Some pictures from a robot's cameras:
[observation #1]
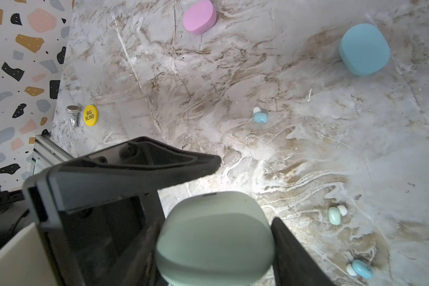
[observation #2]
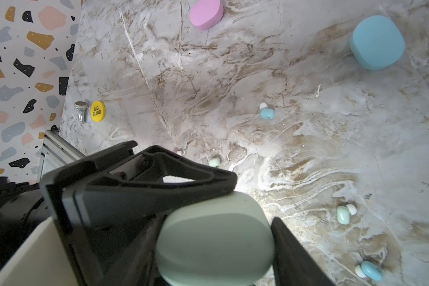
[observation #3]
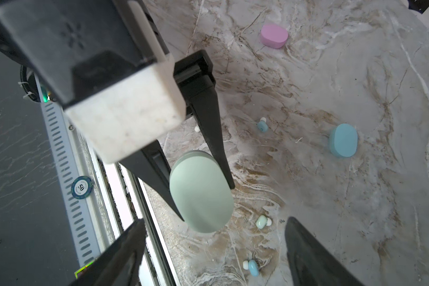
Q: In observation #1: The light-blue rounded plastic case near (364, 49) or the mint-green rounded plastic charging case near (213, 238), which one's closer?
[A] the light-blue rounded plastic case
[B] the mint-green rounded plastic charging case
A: B
